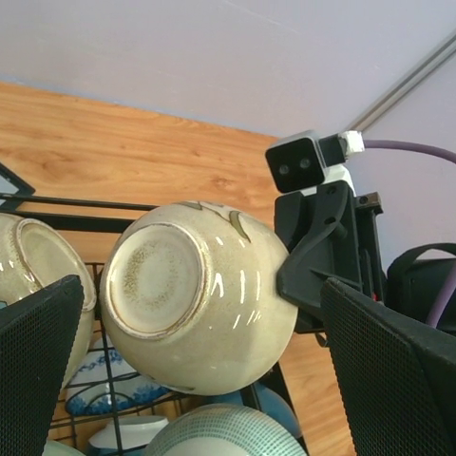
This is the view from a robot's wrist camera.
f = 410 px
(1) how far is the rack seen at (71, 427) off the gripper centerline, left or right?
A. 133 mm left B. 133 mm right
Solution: A.
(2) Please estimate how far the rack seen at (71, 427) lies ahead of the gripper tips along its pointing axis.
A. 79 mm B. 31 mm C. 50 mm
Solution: B.
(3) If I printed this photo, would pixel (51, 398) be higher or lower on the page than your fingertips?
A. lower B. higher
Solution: A.
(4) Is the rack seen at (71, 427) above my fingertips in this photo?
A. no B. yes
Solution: A.
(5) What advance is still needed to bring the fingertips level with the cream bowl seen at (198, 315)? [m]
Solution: 0.011 m
